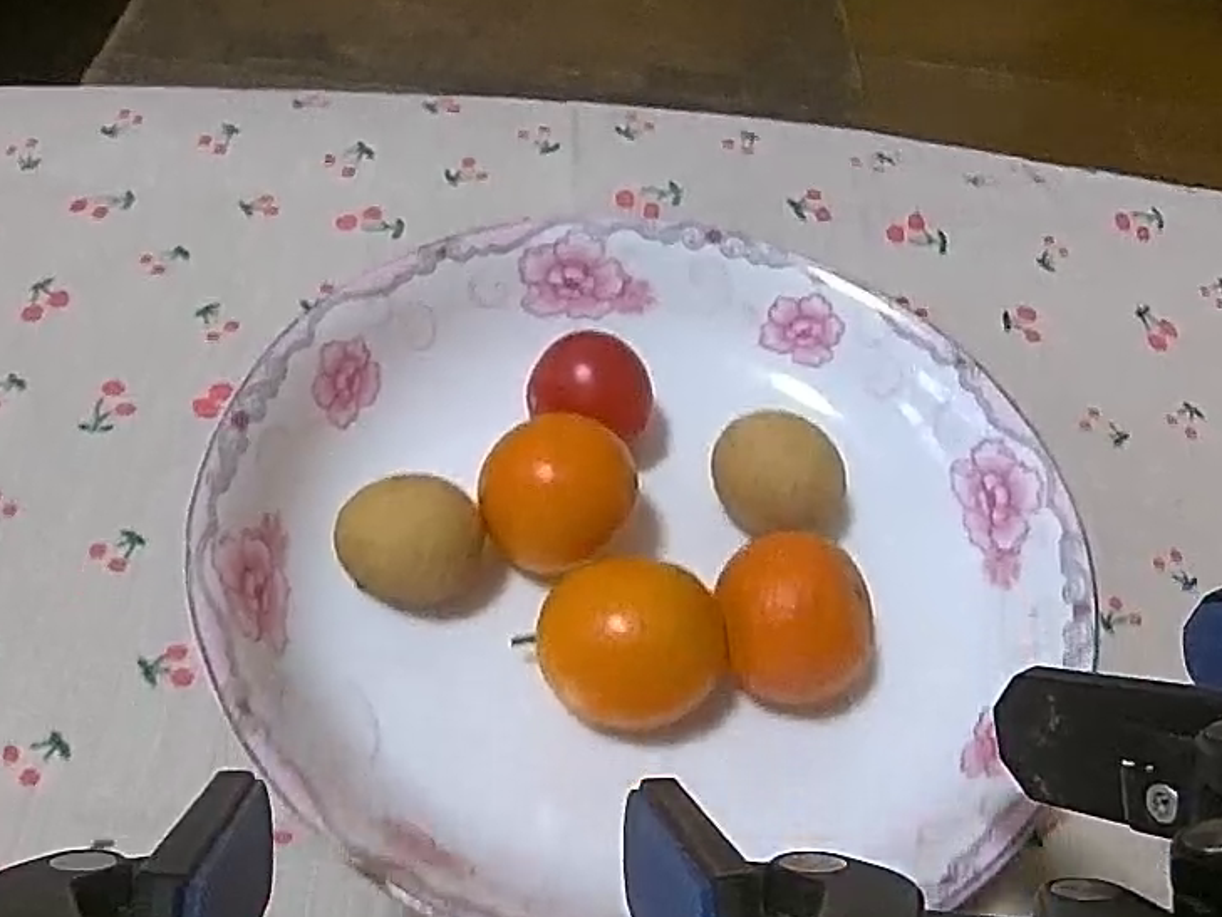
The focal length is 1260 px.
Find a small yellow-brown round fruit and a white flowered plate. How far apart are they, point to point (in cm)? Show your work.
Small yellow-brown round fruit: pixel (780, 478), depth ≈ 25.8 cm
White flowered plate: pixel (426, 743), depth ≈ 24.1 cm
Gap in the image plane ≈ 9.0 cm
Depth gap = 25.8 - 24.1 = 1.7 cm
Distance = √(gap in the image plane² + depth gap²) = √(9.0² + 1.7²) = 9.2 cm
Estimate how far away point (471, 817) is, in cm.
22.9
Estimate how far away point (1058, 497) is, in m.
0.248
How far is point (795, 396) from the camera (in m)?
0.295
